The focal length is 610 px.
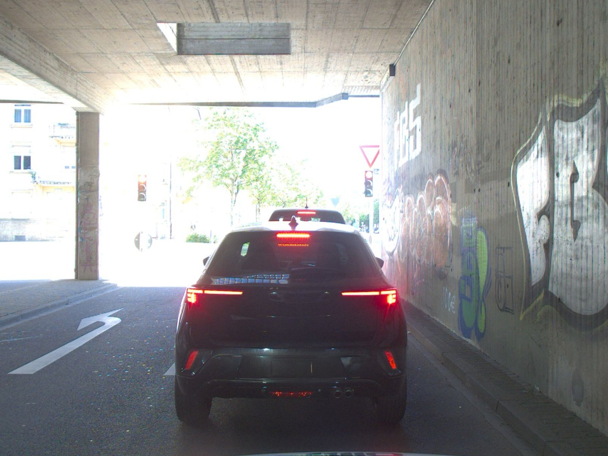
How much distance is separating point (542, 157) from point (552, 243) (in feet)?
2.60

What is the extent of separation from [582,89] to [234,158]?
54920 mm

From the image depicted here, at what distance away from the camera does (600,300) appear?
4437 millimetres

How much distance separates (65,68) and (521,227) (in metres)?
10.6

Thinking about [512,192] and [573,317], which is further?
[512,192]

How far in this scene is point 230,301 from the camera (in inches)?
172

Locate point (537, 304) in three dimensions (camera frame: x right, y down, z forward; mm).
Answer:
(2130, 664, 5533)

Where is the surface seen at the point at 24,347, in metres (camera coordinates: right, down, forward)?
(-3.39, 1.38, 7.56)

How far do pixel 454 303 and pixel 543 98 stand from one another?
3.71 m

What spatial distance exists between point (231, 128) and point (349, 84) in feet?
133

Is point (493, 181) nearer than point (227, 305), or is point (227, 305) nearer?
point (227, 305)

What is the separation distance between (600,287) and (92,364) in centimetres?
510

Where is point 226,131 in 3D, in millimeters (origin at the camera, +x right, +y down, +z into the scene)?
(-6666, -7934, 53208)

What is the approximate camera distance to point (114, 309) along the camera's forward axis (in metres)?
11.2

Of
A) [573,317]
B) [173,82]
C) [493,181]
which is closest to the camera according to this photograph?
[573,317]

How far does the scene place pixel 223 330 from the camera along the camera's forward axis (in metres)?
4.32

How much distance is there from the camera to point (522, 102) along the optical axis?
5.94m

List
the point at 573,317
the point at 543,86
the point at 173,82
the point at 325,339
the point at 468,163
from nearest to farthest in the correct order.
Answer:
the point at 325,339
the point at 573,317
the point at 543,86
the point at 468,163
the point at 173,82

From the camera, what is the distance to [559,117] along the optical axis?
5.15 m

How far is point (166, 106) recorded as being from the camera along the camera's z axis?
17.6 metres

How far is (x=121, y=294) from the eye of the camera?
13328 mm

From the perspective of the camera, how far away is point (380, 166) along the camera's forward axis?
15.9m

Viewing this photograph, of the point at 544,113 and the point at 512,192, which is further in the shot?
the point at 512,192
